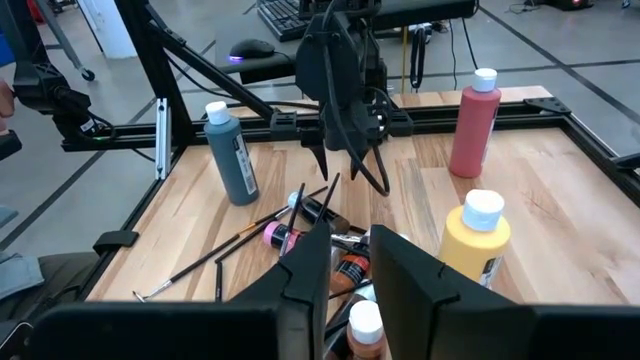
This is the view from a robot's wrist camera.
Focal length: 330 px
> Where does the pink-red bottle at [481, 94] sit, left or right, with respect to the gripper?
Right
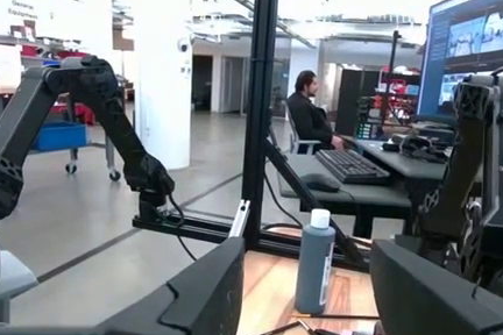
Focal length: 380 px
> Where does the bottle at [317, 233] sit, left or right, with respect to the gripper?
Right
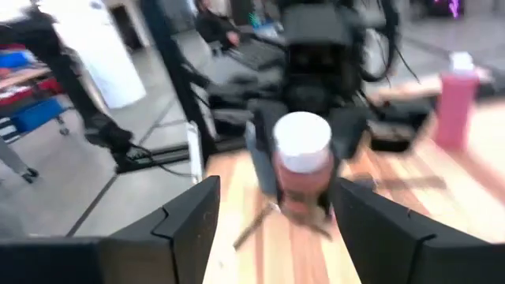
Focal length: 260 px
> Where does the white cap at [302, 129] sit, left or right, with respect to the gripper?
Right
